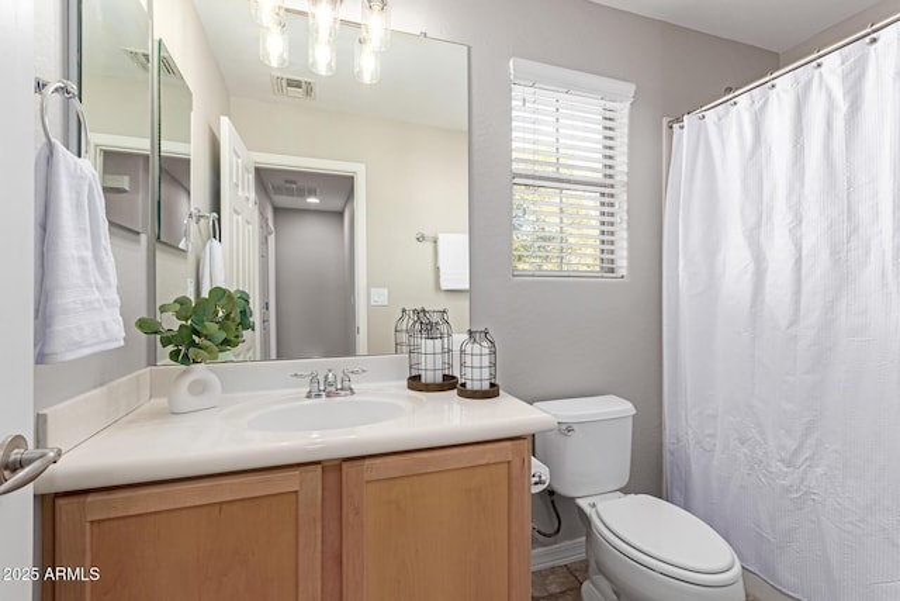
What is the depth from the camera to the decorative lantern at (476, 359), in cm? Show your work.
Opposite edges: (475, 329), (479, 399)
Physical size parallel to the image plane ≈ 23.2 cm
Apparent size = √((479 − 475)² + (399 − 329)²) = 70 px
Focal length ≈ 430 px
Depth = focal length × physical size ÷ apparent size = 430 × 23.2 ÷ 70 = 142.5 cm
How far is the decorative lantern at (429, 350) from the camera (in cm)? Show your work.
Opposite edges: (432, 310), (432, 391)
Physical size parallel to the image plane ≈ 29.4 cm
Apparent size = 391 − 310 = 81 px
Depth = focal length × physical size ÷ apparent size = 430 × 29.4 ÷ 81 = 156.1 cm
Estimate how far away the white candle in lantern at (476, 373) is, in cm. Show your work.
Opposite edges: (476, 354), (476, 389)
Physical size parallel to the image plane ≈ 11.6 cm
Apparent size = 389 − 354 = 35 px
Depth = focal length × physical size ÷ apparent size = 430 × 11.6 ÷ 35 = 142.5 cm
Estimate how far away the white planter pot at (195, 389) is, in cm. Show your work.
Opposite edges: (170, 389), (222, 389)
Physical size parallel to the image plane ≈ 14.8 cm
Apparent size = 222 − 170 = 52 px
Depth = focal length × physical size ÷ apparent size = 430 × 14.8 ÷ 52 = 122.4 cm
